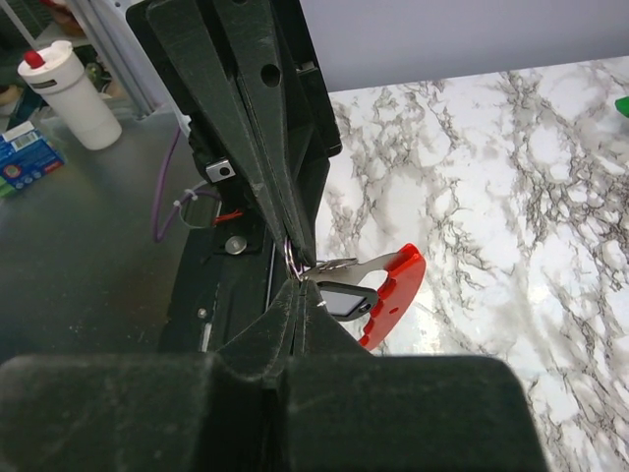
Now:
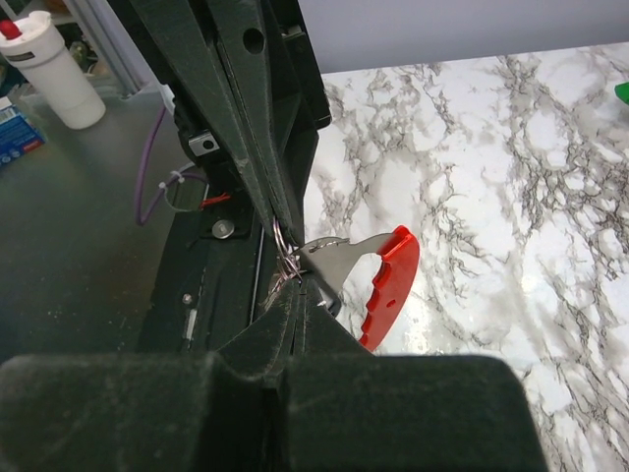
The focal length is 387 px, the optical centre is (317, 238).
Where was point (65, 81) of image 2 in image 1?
[84, 105]
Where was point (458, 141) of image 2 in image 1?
[462, 155]
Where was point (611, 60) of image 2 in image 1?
[612, 74]
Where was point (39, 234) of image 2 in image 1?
[60, 252]
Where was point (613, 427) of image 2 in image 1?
[621, 436]
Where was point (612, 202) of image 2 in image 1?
[615, 213]
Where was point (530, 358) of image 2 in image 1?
[536, 368]
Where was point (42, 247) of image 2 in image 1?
[63, 264]
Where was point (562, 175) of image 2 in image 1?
[565, 188]
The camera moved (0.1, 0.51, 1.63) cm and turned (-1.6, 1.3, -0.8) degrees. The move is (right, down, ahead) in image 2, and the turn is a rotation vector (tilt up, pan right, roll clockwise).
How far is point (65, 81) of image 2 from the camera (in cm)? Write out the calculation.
In image 1: (84, 105)
Lens distortion: small
With the camera's turn undone = (84, 105) rotated by (1.6, -1.3, 0.8) degrees = (71, 87)
Parallax in x = 71 - 65 = 6 px, too small to triangulate
Depth ≈ 62.1 cm
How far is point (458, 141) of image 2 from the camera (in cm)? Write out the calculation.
In image 1: (462, 155)
Lens distortion: small
With the camera's turn undone = (462, 155) rotated by (1.6, -1.3, 0.8) degrees = (454, 146)
Parallax in y = 146 - 141 = 5 px, too small to triangulate
Depth ≈ 54.5 cm
